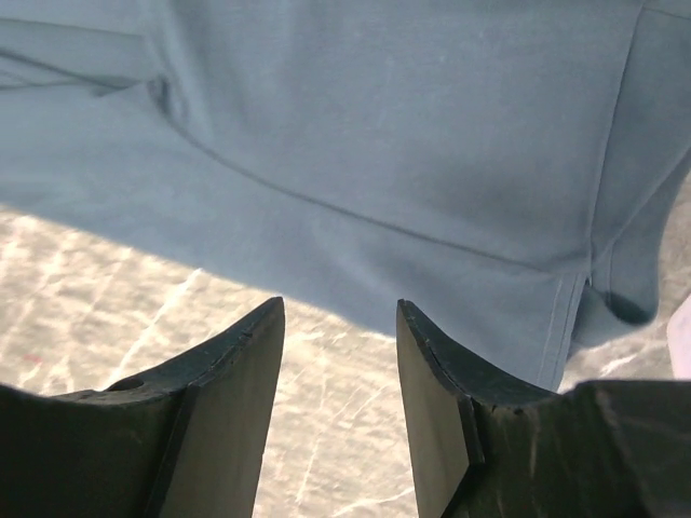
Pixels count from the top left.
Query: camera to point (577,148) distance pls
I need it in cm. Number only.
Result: 19.0
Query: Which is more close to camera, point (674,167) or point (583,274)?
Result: point (674,167)
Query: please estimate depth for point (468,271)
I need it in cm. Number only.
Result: 22.9
